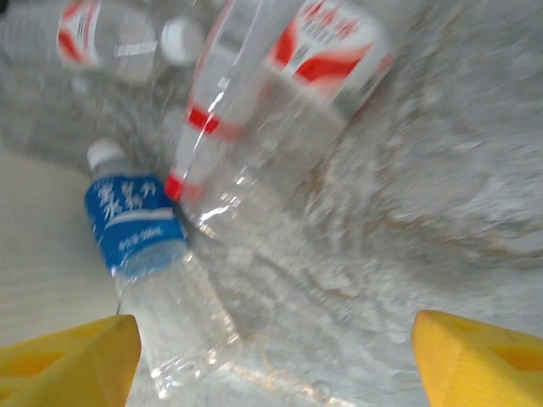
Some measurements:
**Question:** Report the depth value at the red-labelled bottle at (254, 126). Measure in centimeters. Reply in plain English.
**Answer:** 25.2 cm or so.

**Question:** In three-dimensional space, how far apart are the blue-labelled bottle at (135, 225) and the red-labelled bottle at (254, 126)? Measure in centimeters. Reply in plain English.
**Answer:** About 11.3 cm apart.

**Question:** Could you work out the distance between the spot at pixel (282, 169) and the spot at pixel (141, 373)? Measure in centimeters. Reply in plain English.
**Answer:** 22.6 cm

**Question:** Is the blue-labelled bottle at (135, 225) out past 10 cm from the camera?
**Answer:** Yes

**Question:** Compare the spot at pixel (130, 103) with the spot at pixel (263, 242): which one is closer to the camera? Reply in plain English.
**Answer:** I'd say the spot at pixel (263, 242).

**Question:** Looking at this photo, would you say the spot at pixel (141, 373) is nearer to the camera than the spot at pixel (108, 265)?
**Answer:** No

